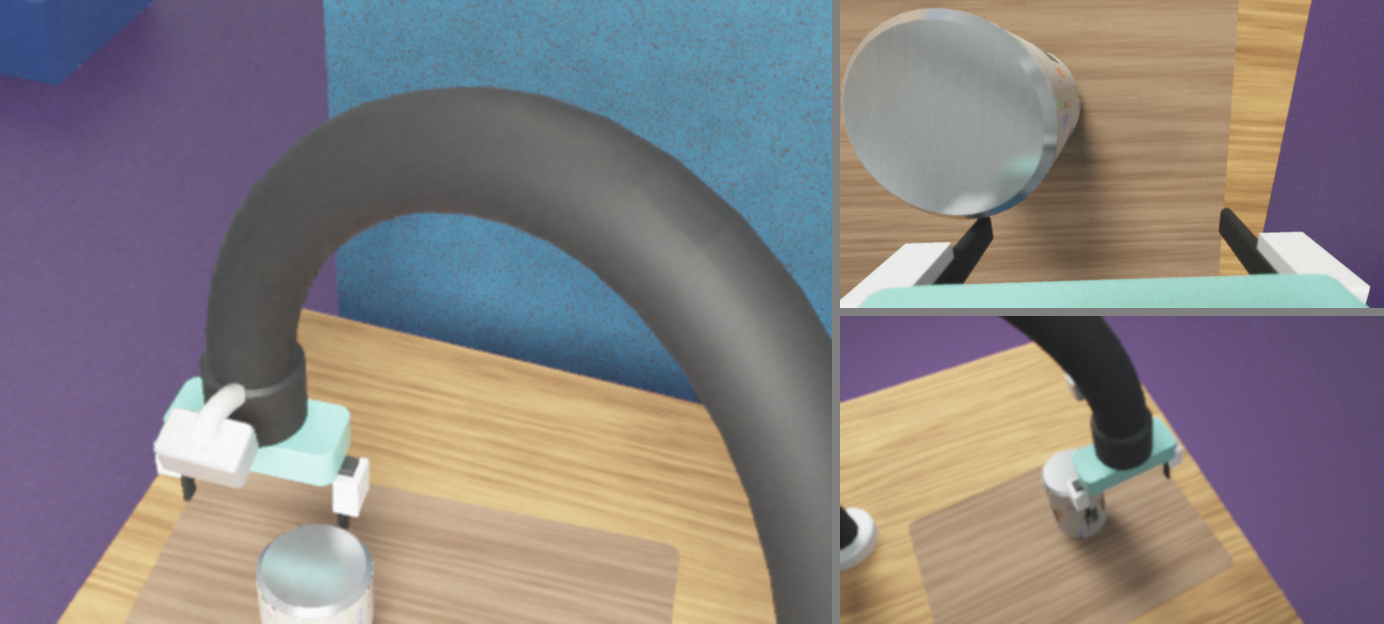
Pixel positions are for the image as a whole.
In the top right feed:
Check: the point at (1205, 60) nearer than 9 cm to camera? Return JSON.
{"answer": false}
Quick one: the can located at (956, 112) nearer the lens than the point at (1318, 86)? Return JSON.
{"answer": true}
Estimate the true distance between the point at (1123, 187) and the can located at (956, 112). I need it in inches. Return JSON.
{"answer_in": 5.7}
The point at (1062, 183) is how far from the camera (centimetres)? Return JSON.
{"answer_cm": 21.8}
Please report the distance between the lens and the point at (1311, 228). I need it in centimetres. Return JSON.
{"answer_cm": 121.5}
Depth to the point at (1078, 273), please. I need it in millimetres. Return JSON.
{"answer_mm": 238}
